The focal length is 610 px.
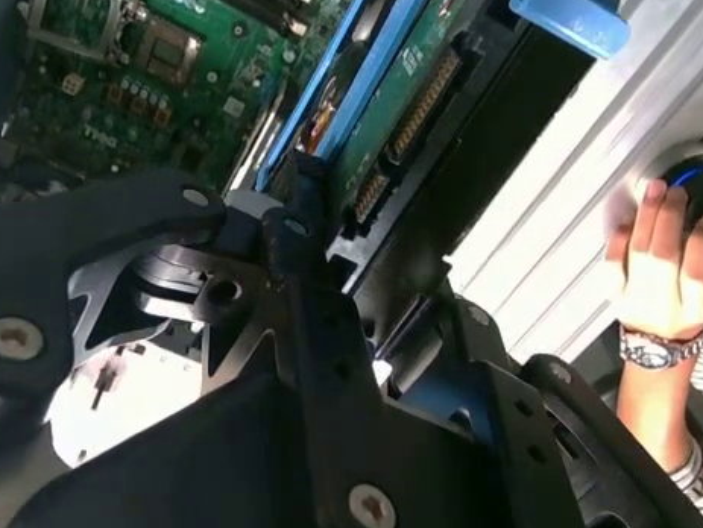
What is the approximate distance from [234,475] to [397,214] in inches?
2.70

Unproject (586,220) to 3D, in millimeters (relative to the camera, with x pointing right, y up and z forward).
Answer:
(196, 36, 513)

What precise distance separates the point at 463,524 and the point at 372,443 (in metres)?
0.016

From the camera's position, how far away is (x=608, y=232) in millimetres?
520

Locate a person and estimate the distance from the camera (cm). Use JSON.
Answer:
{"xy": [674, 275], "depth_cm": 45.7}

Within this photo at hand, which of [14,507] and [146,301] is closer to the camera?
[14,507]

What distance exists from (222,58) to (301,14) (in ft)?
0.216

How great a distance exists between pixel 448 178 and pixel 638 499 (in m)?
0.063

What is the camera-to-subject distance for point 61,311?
0.072 m

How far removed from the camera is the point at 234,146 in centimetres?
45.2

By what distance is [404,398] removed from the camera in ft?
0.400

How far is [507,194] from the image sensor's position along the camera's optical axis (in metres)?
0.499

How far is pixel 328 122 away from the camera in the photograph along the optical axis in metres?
0.165

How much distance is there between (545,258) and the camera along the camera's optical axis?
1.749ft

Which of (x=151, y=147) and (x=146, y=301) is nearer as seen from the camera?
(x=146, y=301)

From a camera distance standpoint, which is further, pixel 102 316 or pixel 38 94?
pixel 38 94

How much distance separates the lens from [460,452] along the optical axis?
0.286 ft

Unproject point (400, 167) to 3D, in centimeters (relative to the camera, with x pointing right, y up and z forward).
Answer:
(1.0, 1.9, 12.0)
